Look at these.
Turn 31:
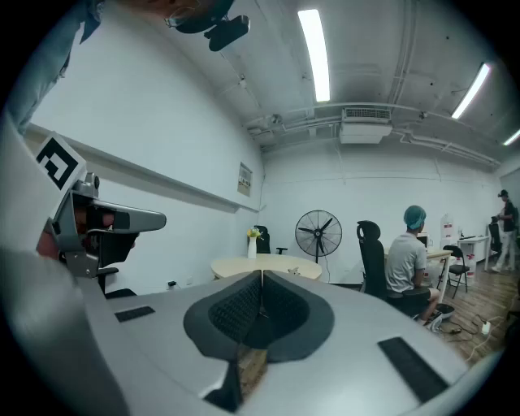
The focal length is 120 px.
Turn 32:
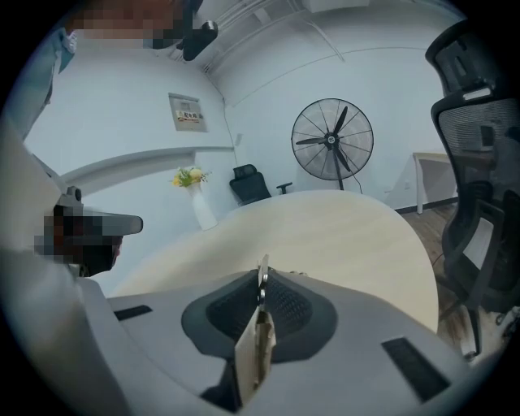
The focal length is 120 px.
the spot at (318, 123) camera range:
3.2 ft.
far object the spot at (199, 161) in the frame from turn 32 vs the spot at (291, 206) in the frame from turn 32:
The spot at (199, 161) in the frame from turn 32.
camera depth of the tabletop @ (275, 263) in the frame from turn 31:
3.7 ft.
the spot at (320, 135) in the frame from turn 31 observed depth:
8.2 ft.
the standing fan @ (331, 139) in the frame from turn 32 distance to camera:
3.1 ft.
